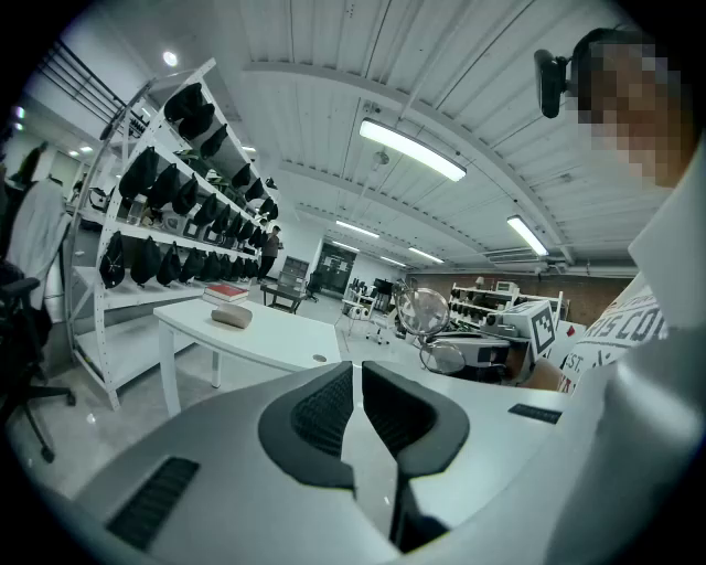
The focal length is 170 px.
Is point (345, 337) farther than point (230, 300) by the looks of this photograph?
Yes

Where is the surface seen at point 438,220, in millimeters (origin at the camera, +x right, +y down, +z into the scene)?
(1826, -1341, 3285)

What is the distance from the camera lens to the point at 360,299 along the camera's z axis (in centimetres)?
499.1

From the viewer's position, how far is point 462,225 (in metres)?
3.106

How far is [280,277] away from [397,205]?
4.023 meters

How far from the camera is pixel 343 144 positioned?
1.973 meters

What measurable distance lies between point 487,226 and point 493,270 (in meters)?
1.661

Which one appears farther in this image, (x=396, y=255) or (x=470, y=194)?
(x=396, y=255)

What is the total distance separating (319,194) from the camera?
3.799m

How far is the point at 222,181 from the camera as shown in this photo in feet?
3.866

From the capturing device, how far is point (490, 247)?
3.488 metres

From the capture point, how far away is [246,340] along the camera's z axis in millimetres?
548

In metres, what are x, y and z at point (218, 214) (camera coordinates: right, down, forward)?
(-1.005, -0.497, 0.982)

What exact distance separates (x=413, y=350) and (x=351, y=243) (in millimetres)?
3369

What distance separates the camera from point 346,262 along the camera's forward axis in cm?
504.5

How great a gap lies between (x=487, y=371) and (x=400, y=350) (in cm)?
365.4

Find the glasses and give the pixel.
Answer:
(421, 311)

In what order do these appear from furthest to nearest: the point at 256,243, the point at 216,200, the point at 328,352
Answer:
the point at 256,243, the point at 216,200, the point at 328,352
